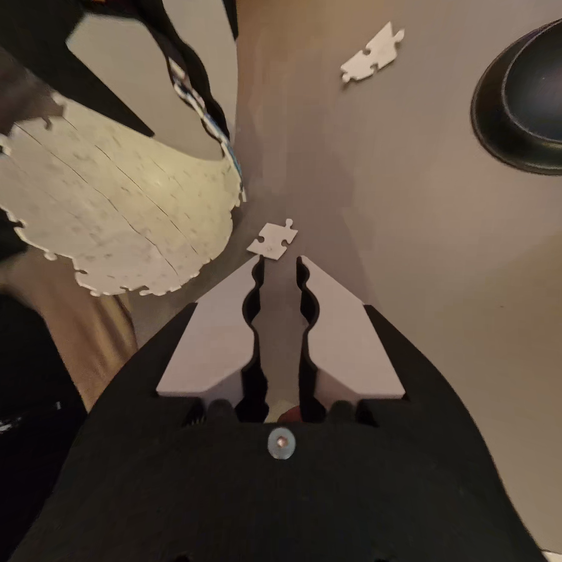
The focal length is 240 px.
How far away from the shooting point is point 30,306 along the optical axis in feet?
0.891

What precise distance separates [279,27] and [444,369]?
292 mm

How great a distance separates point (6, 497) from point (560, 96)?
438 millimetres

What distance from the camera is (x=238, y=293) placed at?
10.0cm

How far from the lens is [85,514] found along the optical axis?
0.132 ft

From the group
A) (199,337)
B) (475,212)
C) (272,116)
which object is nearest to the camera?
(199,337)

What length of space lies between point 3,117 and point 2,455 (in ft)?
1.324

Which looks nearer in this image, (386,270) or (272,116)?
(386,270)

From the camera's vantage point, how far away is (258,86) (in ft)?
0.662

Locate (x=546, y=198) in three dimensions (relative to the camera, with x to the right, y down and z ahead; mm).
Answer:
(150, -47, 134)

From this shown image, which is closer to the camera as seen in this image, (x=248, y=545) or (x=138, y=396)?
(x=248, y=545)

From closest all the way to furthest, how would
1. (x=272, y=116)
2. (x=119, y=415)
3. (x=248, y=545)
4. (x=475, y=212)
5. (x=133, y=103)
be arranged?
(x=248, y=545) < (x=119, y=415) < (x=133, y=103) < (x=475, y=212) < (x=272, y=116)

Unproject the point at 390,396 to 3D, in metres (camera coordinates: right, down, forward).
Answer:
(0.029, 0.031, 0.063)

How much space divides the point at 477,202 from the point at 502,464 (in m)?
0.151

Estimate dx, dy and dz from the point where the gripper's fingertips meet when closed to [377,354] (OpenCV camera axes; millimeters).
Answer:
(30, 38, -78)

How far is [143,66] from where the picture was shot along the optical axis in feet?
0.315

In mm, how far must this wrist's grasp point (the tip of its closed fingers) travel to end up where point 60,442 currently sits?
263

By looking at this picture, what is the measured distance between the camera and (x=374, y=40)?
0.169 meters

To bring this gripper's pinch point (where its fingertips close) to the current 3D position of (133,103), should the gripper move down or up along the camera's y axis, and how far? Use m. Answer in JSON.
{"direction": "up", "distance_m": 0.061}

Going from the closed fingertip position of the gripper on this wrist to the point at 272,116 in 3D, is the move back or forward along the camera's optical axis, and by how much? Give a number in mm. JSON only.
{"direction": "forward", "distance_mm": 43}

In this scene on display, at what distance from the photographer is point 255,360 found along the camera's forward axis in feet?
0.235

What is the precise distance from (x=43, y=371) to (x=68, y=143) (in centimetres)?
21.6

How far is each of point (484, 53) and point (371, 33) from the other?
7.7 centimetres

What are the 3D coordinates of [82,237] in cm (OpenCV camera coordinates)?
(-13.9, -3.0, 16.5)

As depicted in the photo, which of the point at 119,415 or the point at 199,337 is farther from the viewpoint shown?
the point at 199,337

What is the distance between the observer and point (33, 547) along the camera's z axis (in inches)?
1.56

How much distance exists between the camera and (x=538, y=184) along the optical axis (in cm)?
13.5
